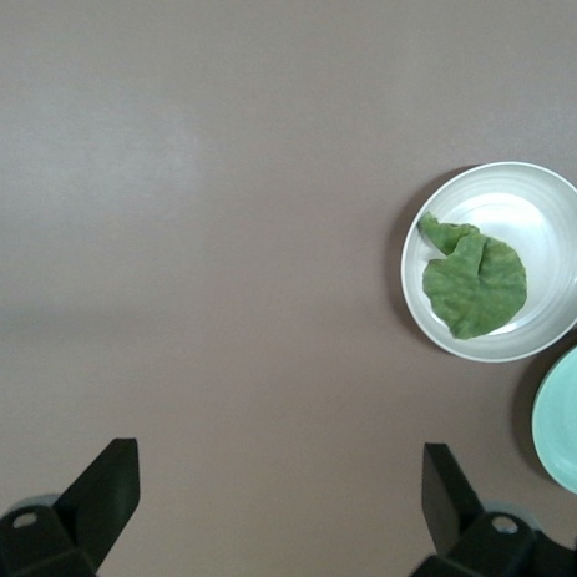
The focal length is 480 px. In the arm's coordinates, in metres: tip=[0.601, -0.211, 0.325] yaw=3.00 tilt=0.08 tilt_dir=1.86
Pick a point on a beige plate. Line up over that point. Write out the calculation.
Beige plate: at (551, 222)
Spot straight below the gripper: (289, 291)
Gap right in the picture ~ 0.261 m
Gap up in the picture ~ 0.064 m
Picture right, in the arm's axes = (cos(yaw), sin(yaw)) = (cos(3.00), sin(3.00)) = (-0.990, 0.141)
Picture up, in the arm's axes = (-sin(yaw), cos(yaw)) = (-0.141, -0.990)
Move = gap right * picture right + gap up * picture up = 0.261 * (-0.990, 0.141) + 0.064 * (-0.141, -0.990) = (-0.267, -0.027) m
New position = tip + move = (0.601, -0.211) + (-0.267, -0.027) = (0.334, -0.238) m
Length of the move = sqrt((-0.267)**2 + (-0.027)**2) = 0.268 m
Already lined up (within 0.02 m)? 0.268 >= 0.02, so no
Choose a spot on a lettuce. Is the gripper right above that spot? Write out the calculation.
Lettuce: at (477, 276)
Spot straight below the gripper: (289, 291)
Gap right in the picture ~ 0.184 m
Gap up in the picture ~ 0.014 m
Picture right, in the arm's axes = (cos(yaw), sin(yaw)) = (cos(3.00), sin(3.00)) = (-0.990, 0.141)
Picture up, in the arm's axes = (-sin(yaw), cos(yaw)) = (-0.141, -0.990)
Move = gap right * picture right + gap up * picture up = 0.184 * (-0.990, 0.141) + 0.014 * (-0.141, -0.990) = (-0.184, 0.012) m
New position = tip + move = (0.601, -0.211) + (-0.184, 0.012) = (0.417, -0.199) m
Length of the move = sqrt((-0.184)**2 + 0.012**2) = 0.184 m
Lined up (within 0.02 m)? 0.184 >= 0.02, so no
